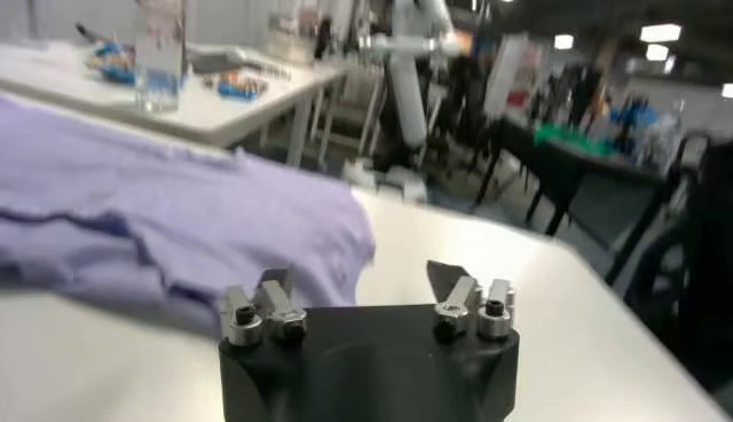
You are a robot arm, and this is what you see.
From this vantage point, how far off is pixel <648, 21> (meters)?
Answer: 6.11 metres.
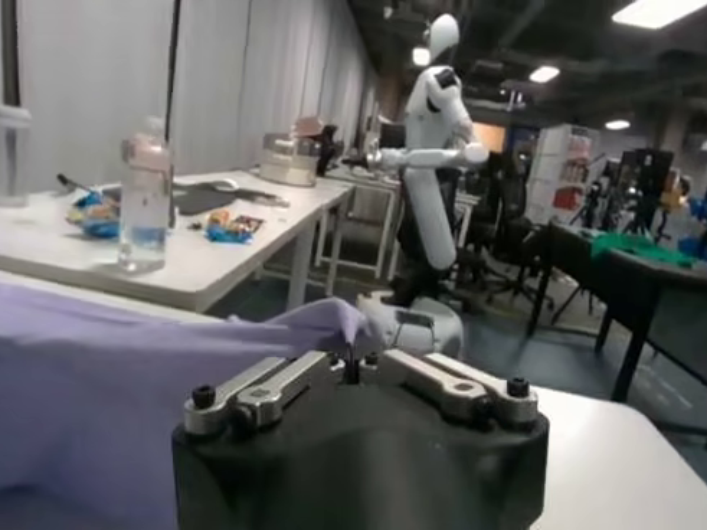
From this vantage point, how far off is pixel <56, 169> (meters)?
Answer: 2.21 metres.
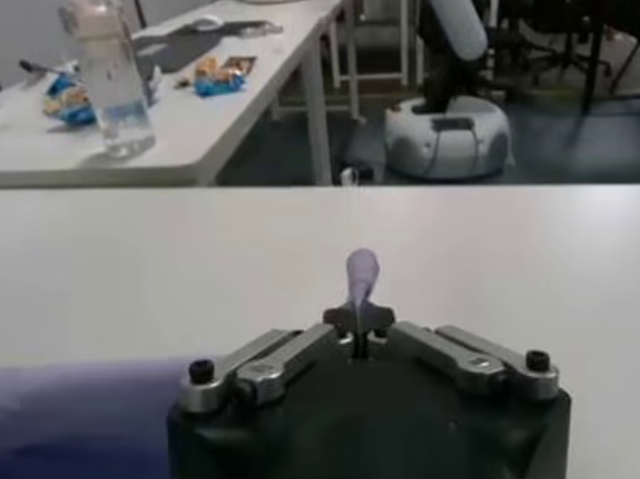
From this vantage point, how far off is pixel <256, 191> (meters)?
Answer: 0.60 metres.
